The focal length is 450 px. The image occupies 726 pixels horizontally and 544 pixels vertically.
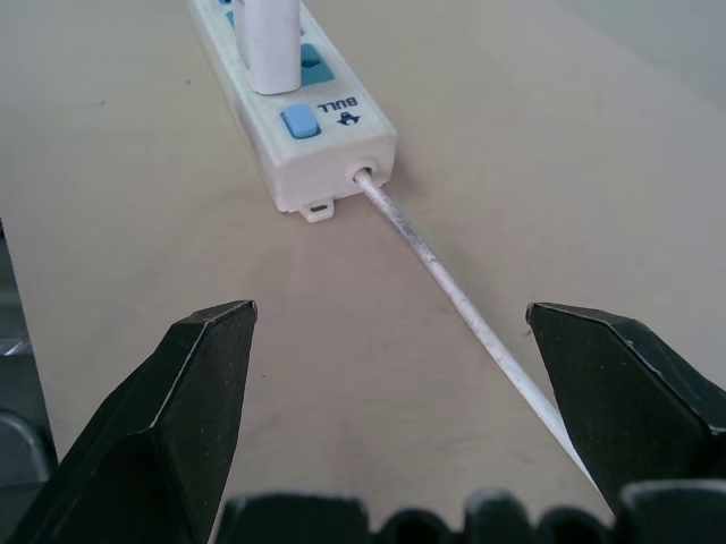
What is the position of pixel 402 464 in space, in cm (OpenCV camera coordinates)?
(1.5, 6.6, 15.2)

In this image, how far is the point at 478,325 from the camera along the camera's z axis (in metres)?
0.18

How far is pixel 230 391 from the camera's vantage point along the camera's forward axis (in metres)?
0.09

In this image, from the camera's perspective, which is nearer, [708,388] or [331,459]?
[708,388]

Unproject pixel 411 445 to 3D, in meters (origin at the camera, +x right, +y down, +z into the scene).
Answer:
(0.019, 0.061, 0.156)

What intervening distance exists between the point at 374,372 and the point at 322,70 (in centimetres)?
14.5

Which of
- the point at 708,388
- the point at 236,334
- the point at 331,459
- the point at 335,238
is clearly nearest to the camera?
the point at 708,388

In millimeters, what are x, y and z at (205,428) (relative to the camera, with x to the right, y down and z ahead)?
(-24, 25, 71)

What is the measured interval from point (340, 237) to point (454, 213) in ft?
0.20

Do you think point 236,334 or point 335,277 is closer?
point 236,334

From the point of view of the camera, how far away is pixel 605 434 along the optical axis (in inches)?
2.95

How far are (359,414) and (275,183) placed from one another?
0.10 meters

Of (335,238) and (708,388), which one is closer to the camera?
(708,388)

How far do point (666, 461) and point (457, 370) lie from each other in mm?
113

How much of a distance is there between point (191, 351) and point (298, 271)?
12.7 cm

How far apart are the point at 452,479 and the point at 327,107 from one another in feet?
0.53

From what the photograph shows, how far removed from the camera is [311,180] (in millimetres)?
197

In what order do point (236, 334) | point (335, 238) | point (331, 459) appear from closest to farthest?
1. point (236, 334)
2. point (331, 459)
3. point (335, 238)

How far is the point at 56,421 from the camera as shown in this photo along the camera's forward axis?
15.2cm

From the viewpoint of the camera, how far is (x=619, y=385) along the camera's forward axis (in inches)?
2.80

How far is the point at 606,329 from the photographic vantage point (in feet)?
0.24

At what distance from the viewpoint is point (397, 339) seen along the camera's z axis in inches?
7.10

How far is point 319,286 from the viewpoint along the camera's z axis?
19.2 cm
